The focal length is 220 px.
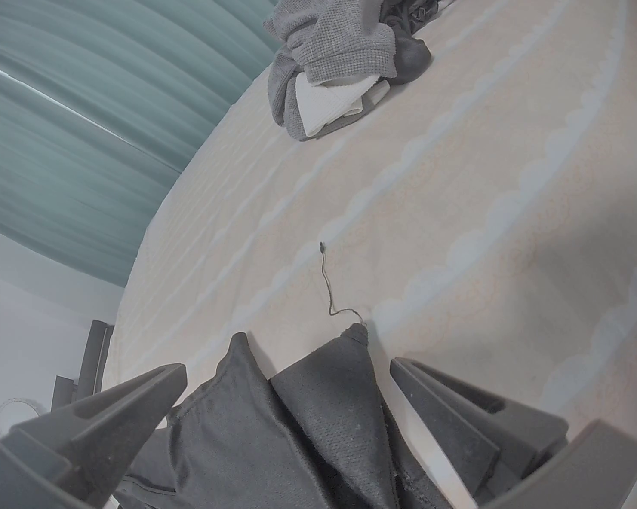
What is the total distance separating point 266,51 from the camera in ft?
3.116

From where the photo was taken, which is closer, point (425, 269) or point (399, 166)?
point (425, 269)

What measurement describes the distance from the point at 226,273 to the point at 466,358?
23.4 centimetres

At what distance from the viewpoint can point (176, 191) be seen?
0.813 metres

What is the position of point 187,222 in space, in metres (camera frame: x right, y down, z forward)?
(-0.299, -0.075, 0.453)

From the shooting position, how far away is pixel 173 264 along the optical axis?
1.302 feet

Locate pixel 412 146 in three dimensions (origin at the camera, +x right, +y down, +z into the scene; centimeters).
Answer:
(7.2, -7.9, 15.2)

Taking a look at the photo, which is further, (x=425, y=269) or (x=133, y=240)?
(x=133, y=240)

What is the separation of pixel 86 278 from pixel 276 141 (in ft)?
8.529

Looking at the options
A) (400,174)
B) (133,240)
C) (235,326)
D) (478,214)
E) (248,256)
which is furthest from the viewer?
(133,240)

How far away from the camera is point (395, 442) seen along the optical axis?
8.5cm

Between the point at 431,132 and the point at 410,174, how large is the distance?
1.58 inches

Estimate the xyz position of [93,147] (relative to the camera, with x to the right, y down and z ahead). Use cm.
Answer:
(-146.3, -73.7, 91.8)

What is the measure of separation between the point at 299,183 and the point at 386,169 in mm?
94

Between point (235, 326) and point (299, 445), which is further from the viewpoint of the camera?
point (235, 326)

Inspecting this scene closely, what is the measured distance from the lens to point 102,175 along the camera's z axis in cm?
106.8

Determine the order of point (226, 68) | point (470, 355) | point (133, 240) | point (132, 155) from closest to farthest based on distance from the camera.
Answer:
point (470, 355) → point (226, 68) → point (132, 155) → point (133, 240)

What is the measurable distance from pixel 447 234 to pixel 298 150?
0.655 feet

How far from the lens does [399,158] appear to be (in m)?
0.155

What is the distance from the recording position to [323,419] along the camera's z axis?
0.099 meters

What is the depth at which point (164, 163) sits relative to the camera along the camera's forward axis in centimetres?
119.8

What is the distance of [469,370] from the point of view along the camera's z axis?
0.279ft

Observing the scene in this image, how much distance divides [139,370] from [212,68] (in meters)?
1.442
